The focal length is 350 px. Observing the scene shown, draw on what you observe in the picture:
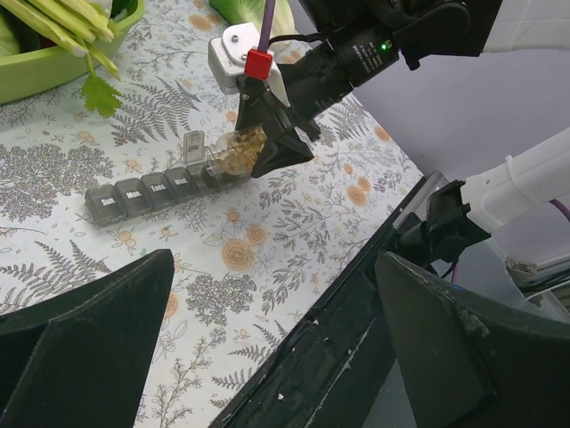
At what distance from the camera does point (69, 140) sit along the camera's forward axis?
381 millimetres

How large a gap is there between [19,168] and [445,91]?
705mm

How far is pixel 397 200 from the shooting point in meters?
0.644

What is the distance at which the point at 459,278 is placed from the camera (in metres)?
0.608

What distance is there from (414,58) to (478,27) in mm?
51

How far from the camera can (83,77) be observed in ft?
1.406

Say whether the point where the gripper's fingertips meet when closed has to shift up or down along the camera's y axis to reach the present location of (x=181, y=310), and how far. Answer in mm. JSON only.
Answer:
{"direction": "down", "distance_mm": 77}

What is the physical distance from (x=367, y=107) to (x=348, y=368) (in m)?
0.571

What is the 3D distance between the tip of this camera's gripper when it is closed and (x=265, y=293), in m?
0.273

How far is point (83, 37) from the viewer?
0.333 m

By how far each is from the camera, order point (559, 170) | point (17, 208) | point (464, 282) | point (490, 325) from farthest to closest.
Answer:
point (464, 282)
point (559, 170)
point (17, 208)
point (490, 325)

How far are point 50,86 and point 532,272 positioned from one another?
0.893 m

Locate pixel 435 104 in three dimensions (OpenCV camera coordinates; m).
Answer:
(0.320, -0.227, 0.702)

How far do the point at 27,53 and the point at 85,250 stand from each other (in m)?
0.186

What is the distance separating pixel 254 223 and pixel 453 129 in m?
0.500

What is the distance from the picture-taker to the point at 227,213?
17.35 inches

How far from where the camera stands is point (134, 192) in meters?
0.365

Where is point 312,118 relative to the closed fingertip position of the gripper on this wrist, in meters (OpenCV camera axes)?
(0.036, -0.120, 0.210)

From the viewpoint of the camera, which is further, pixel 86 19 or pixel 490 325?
pixel 86 19

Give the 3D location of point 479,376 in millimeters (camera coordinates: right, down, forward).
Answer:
(43, 34, 74)

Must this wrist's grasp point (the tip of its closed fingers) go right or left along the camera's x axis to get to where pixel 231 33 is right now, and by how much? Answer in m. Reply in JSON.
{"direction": "left", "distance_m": 0.037}

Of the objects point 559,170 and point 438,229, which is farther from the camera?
point 438,229

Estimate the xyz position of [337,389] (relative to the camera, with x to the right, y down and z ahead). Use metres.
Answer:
(0.068, 0.197, 0.398)

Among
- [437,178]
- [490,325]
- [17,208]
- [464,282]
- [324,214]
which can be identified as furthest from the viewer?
[437,178]

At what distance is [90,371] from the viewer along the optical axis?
86 millimetres

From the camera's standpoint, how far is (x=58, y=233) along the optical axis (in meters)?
0.331

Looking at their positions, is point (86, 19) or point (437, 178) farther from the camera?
point (437, 178)
